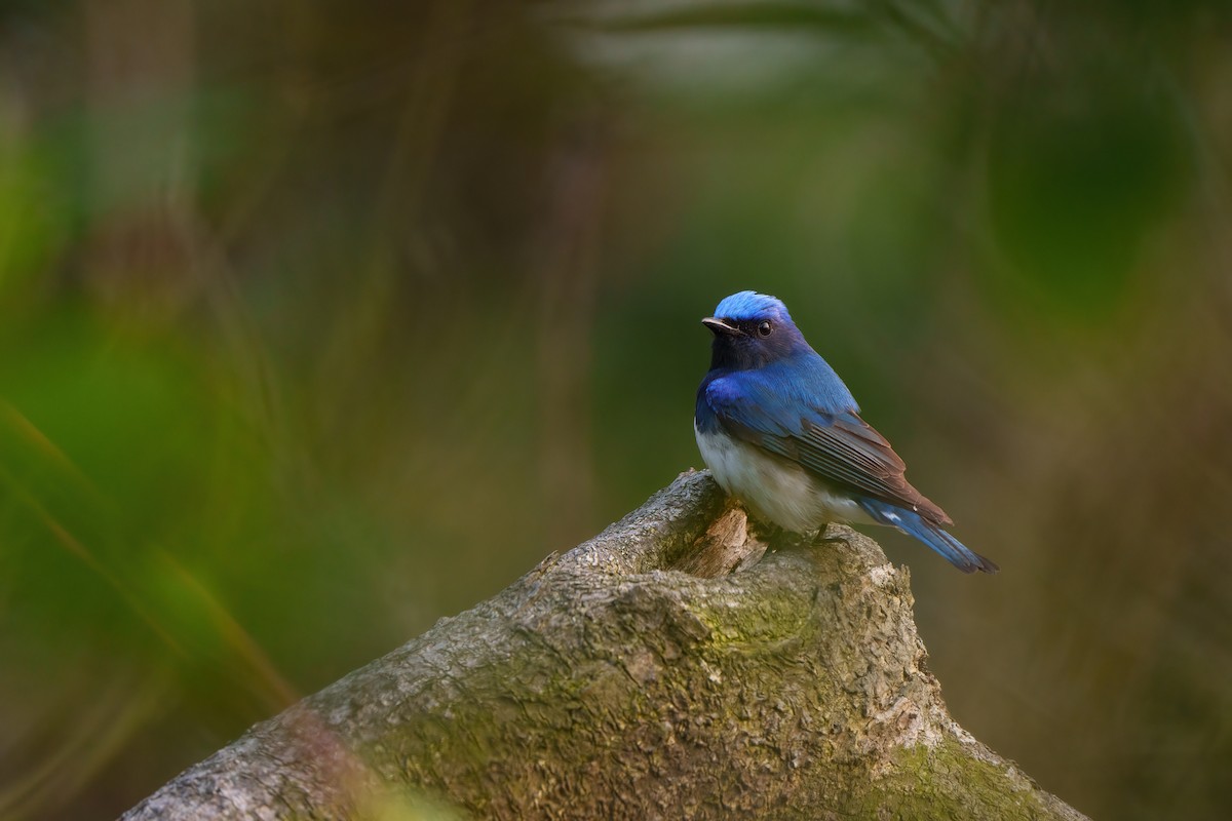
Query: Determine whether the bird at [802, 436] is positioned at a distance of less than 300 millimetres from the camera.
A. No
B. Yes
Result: A
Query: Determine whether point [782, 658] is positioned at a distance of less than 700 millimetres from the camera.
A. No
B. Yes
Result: B
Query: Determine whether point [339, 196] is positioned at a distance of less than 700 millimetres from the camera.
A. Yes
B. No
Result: A
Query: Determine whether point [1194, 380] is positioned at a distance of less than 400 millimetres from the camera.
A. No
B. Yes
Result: A
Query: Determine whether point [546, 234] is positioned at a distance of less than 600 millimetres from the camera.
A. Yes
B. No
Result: A
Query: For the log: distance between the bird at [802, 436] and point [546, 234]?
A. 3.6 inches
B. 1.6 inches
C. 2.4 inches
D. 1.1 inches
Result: A
